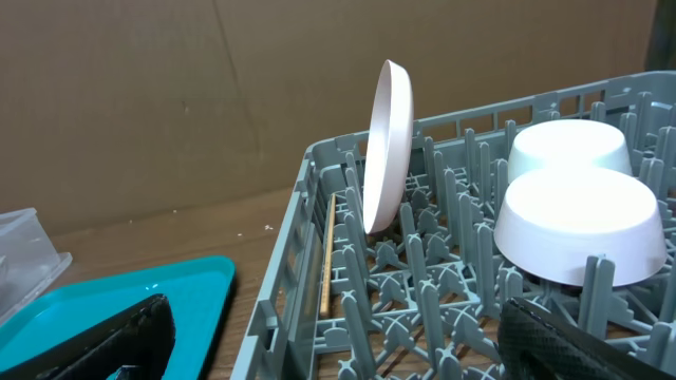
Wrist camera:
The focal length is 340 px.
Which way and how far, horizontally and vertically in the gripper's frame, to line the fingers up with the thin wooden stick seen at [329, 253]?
0.8 centimeters left, 15.9 centimeters down
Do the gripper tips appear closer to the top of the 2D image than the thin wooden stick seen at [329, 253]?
no
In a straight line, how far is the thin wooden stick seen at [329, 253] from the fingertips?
approximately 29.9 centimeters
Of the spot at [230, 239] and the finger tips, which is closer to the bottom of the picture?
the finger tips
